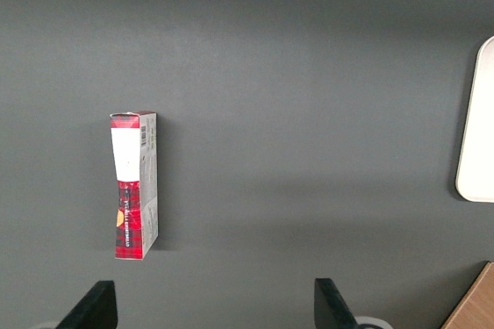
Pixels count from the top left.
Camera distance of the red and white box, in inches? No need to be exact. 17 in.
